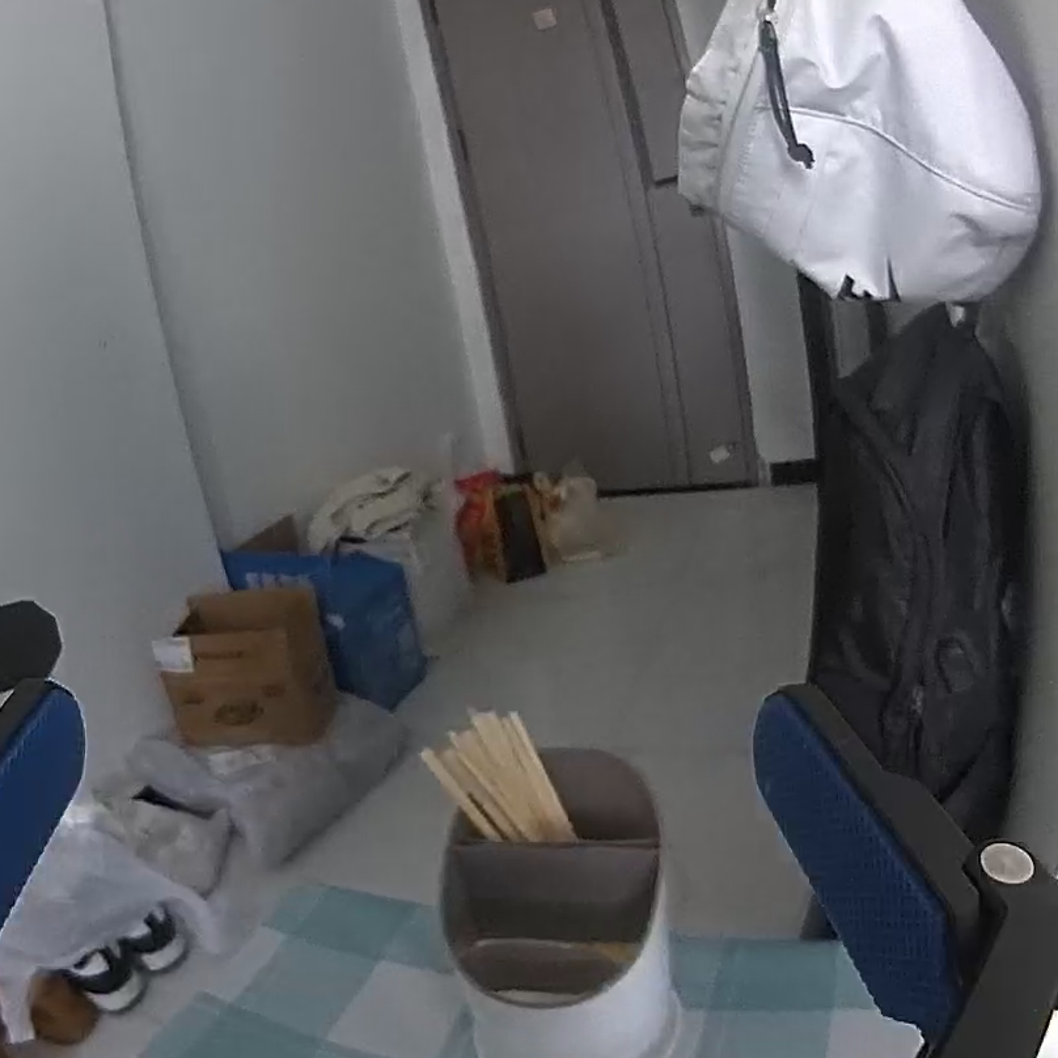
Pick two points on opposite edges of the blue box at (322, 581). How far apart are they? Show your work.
Physical span ≈ 46.3 cm
Edge pixels: (267, 529), (422, 677)
Apparent span = sqrt((422 - 267)^2 + (677 - 529)^2) = 214 px
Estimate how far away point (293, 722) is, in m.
1.304
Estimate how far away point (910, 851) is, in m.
0.067
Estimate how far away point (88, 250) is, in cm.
132.7
